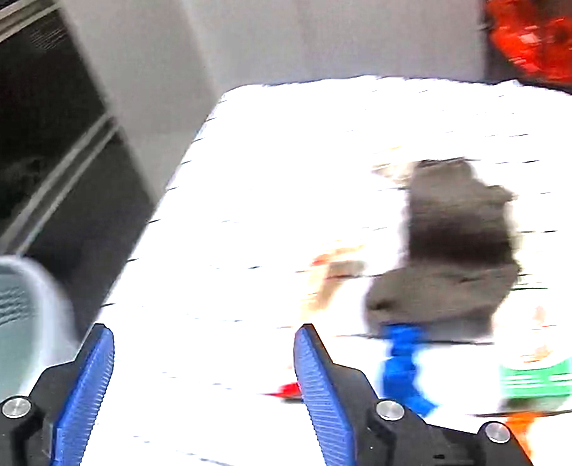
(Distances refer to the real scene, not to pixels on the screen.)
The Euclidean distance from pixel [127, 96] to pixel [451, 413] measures 829 millimeters.
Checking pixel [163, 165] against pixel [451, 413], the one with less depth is pixel [451, 413].
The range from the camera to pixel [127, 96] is 762 millimeters.
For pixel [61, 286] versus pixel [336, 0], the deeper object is pixel [336, 0].
